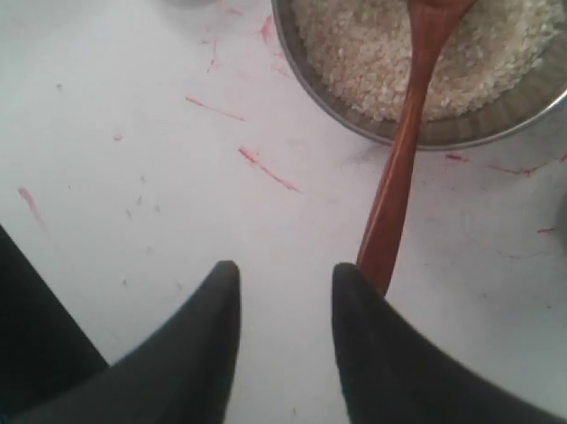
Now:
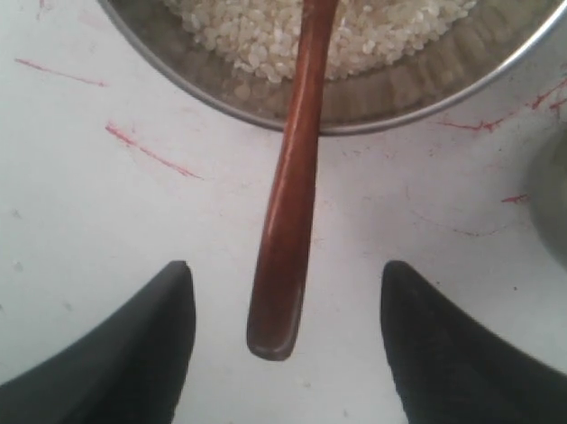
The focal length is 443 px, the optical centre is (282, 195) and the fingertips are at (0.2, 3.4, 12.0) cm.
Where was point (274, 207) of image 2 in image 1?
[380, 191]
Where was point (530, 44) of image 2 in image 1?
[554, 102]
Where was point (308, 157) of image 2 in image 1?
[406, 160]
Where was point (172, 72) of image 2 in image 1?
[317, 97]
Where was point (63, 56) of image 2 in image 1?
[219, 97]
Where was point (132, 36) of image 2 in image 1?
[299, 75]
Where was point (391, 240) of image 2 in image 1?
[447, 255]
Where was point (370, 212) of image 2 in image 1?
[432, 230]
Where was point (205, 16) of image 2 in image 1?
[338, 75]
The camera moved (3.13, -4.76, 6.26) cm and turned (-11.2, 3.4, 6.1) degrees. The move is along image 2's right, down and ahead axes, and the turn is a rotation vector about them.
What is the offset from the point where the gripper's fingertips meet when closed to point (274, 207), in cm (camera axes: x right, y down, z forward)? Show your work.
Match in image 1: (380, 191)
Lens distortion: small
Without the rotation = (380, 191) rotated by (11.2, -3.4, -6.1) degrees = (349, 95)
Shift in y = 95 - 207 = -112 px
Pixels from centre = 95 - 195 = -100 px
Depth = (focal length * move down - pixels from centre * move ahead) / shift = (443 * (-4.76) - (-100) * 6.26) / (-112) = (-2108.68 - (-626)) / (-112) = -1482.68 / (-112) = 13.2 cm
Right of the camera = (x - centre x) * depth / focal length = (274 - 282) * 13.2 / 443 = -0.2 cm
Down from the camera = (y - centre y) * depth / focal length = (207 - 195) * 13.2 / 443 = 0.4 cm
From the fingertips = (right, down, depth) - fingertips = (-0.2, 0.4, 13.2) - (0.2, 3.4, 12.0) = (-0.4, -3.0, 1.2) cm
Between the fingers? no
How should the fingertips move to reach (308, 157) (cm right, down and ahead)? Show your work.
Match in image 1: (406, 160)
Lens distortion: small
Without the rotation = (406, 160) rotated by (11.2, -3.4, -6.1) degrees = (373, 60)
Shift in y = 60 - 157 = -97 px
Pixels from centre = 60 - 195 = -135 px
Depth = (focal length * move down - pixels from centre * move ahead) / shift = (443 * (-4.76) - (-135) * 6.26) / (-97) = (-2108.68 - (-845.1)) / (-97) = -1263.58 / (-97) = 13.0 cm
Right of the camera = (x - centre x) * depth / focal length = (308 - 282) * 13.0 / 443 = 0.8 cm
Down from the camera = (y - centre y) * depth / focal length = (157 - 195) * 13.0 / 443 = -1.1 cm
From the fingertips = (right, down, depth) - fingertips = (0.8, -1.1, 13.0) - (0.2, 3.4, 12.0) = (0.6, -4.5, 1.0) cm
Between the fingers? no
